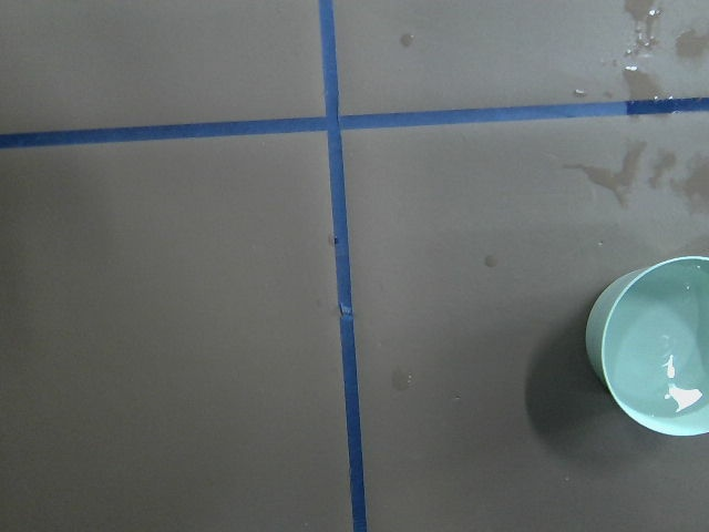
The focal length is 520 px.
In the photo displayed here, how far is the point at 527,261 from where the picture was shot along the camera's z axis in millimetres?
371

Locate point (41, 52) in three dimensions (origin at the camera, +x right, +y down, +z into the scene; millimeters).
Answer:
(-212, -146, 346)

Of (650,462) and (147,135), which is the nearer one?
(147,135)

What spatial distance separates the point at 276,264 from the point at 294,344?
2.28 inches

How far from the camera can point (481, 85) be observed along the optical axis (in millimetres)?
362

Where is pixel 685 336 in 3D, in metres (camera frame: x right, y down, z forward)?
(0.239, 0.049, 0.372)

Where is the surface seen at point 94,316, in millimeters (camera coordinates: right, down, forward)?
(-180, 33, 357)

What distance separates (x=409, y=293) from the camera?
0.368m

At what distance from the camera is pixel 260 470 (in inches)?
14.52

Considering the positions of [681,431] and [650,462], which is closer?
[681,431]

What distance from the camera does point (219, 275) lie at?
36.0cm

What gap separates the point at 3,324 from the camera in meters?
0.354

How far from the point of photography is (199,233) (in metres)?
0.358

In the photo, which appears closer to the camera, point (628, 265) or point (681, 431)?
point (681, 431)

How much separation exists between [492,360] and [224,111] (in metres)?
0.258

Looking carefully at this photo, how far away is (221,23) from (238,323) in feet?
0.674

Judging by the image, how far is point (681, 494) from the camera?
1.265ft

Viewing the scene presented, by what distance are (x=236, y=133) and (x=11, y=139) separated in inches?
5.97

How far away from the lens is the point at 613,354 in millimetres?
370

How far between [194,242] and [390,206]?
139mm

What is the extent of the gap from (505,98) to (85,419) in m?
0.371
